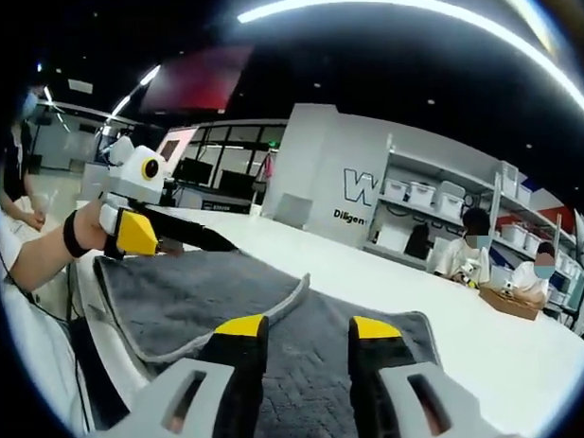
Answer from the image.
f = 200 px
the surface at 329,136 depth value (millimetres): 2890
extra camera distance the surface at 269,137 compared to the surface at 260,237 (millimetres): 3278
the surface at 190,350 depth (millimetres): 123
